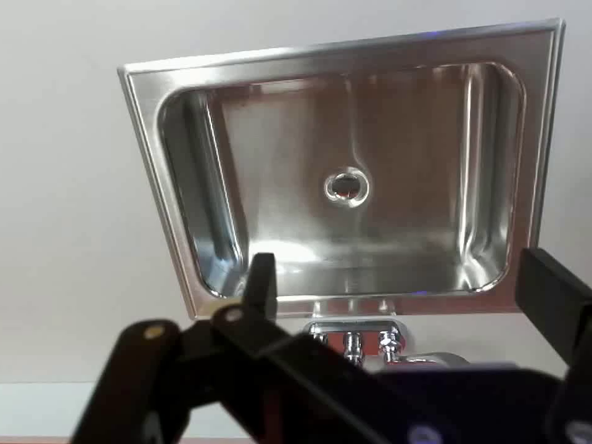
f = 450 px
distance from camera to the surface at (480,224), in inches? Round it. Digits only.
22
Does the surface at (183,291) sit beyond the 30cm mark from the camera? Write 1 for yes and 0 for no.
1
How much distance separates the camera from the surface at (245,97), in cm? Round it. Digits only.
56
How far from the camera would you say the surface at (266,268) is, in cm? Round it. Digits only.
14
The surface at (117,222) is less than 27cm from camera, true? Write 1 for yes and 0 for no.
0
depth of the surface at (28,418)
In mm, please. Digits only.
782
